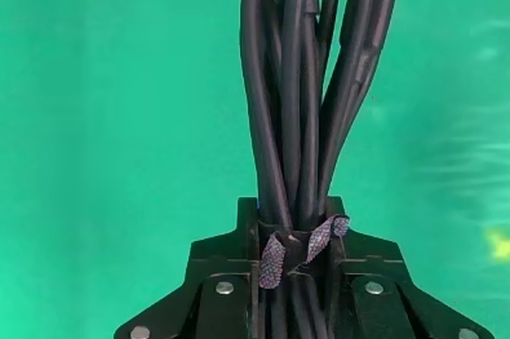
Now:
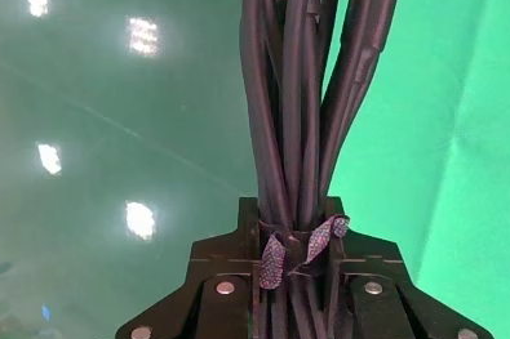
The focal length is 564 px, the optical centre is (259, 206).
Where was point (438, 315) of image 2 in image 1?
on the gripper
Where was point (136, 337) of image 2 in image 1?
on the gripper
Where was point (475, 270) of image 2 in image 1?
out of view
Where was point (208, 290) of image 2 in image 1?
on the gripper
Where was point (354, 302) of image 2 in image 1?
on the gripper
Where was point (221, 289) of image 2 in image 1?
on the gripper
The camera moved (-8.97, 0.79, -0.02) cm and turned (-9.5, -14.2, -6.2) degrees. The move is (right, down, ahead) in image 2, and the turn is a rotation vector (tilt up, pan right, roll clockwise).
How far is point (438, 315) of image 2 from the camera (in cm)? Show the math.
Same point in image 1: it moves with the camera, so can't triangulate
Depth ≈ 11.6 cm
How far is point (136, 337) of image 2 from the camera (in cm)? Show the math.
Same point in image 1: it moves with the camera, so can't triangulate
Depth ≈ 10.8 cm
